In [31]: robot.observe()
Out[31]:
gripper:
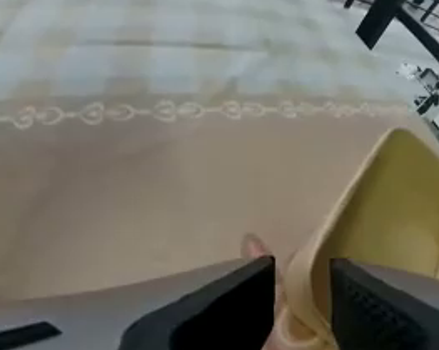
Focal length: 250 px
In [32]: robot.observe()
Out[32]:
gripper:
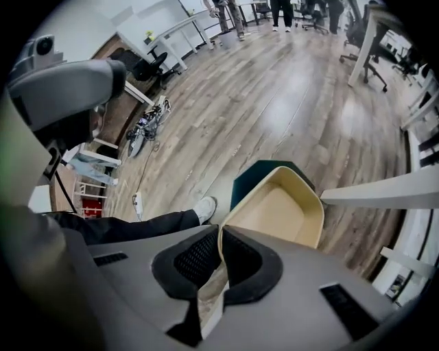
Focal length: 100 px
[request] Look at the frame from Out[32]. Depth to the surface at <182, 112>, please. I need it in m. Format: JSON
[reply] {"answer_m": 0.941}
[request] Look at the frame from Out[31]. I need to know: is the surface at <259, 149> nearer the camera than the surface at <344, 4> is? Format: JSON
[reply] {"answer": true}
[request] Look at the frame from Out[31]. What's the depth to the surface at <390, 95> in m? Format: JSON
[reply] {"answer_m": 0.257}
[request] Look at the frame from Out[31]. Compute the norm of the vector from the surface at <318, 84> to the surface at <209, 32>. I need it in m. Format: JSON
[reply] {"answer_m": 0.132}
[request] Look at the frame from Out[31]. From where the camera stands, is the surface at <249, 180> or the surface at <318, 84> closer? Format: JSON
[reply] {"answer": "surface at <249, 180>"}
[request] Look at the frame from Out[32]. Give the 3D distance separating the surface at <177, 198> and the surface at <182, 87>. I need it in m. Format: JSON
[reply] {"answer_m": 1.416}
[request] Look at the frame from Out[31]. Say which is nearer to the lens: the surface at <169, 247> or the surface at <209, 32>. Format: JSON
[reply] {"answer": "surface at <169, 247>"}
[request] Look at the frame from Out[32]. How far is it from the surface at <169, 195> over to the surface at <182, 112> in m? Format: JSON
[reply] {"answer_m": 0.837}
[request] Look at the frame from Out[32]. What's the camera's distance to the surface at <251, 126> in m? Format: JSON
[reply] {"answer_m": 0.630}
